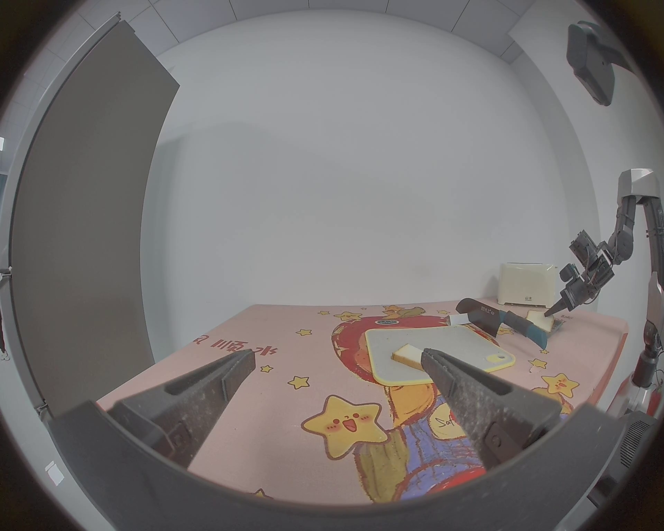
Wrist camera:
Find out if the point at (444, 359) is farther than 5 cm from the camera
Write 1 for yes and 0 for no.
1

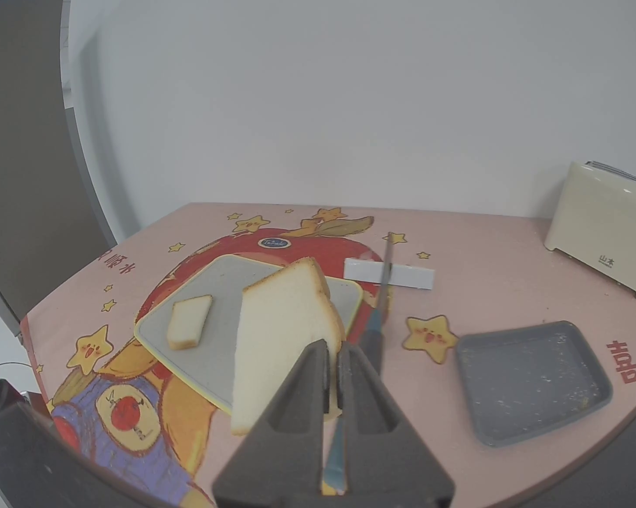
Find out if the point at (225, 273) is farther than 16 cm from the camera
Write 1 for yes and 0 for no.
1

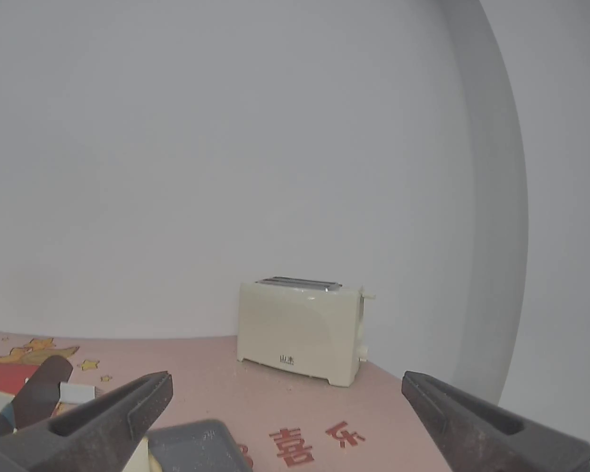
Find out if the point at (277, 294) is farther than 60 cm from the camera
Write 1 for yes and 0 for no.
0

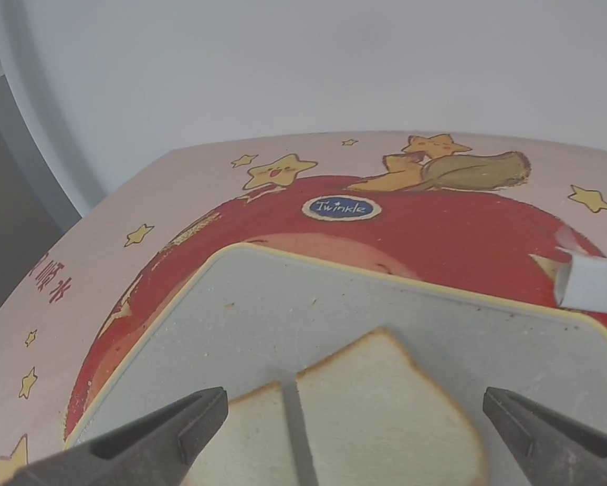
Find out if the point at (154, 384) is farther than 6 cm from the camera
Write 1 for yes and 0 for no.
1

